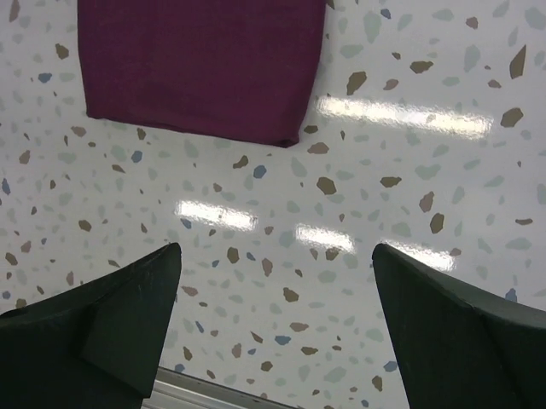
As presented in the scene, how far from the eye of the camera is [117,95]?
1.189ft

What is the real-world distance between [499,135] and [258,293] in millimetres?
287

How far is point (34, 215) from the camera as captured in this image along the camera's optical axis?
1.402ft

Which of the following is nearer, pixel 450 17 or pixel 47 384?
pixel 47 384

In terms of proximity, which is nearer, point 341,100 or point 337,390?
point 341,100

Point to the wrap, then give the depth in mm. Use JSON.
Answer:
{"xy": [200, 64], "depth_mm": 329}

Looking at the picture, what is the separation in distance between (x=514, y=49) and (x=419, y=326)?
29.9 cm

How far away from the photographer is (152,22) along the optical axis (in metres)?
0.332

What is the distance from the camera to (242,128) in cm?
33.7

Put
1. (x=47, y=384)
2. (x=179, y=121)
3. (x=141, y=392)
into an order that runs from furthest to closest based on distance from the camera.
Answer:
1. (x=179, y=121)
2. (x=141, y=392)
3. (x=47, y=384)

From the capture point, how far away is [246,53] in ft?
1.038

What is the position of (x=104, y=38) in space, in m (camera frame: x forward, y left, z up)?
(0.346, 0.183, 0.179)

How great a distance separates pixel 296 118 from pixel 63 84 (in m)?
0.278

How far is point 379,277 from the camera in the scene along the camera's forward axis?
0.140 meters

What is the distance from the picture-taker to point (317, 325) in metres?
0.370

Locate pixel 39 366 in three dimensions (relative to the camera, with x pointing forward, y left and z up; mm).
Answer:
(62, 45, -29)

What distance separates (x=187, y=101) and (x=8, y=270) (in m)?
0.355

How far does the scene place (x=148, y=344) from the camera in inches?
4.41
